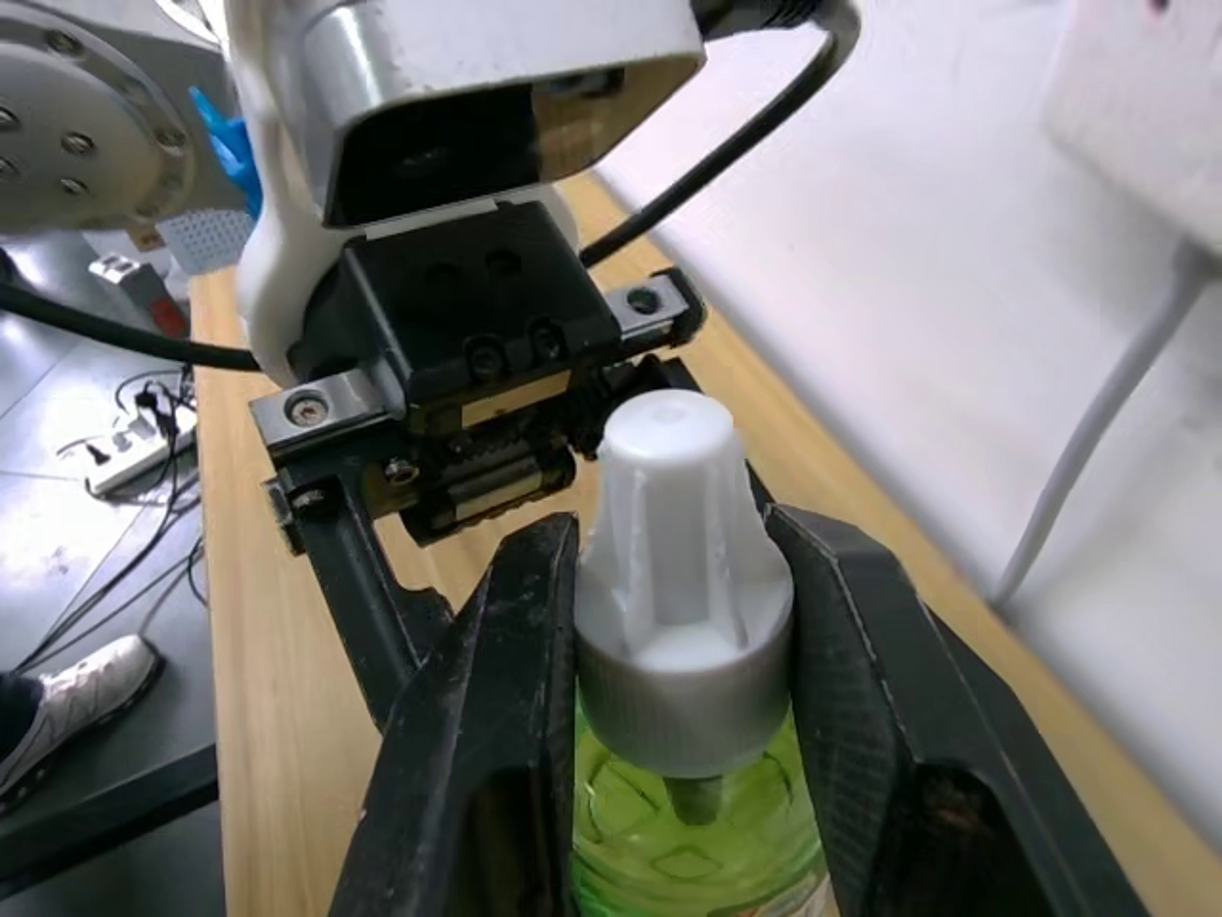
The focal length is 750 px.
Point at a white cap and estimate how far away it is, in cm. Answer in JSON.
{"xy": [684, 583], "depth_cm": 7.8}
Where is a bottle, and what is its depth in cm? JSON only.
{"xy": [694, 816], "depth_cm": 9.4}
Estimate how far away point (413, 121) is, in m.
0.081
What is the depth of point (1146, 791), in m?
0.234
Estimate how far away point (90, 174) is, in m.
0.160
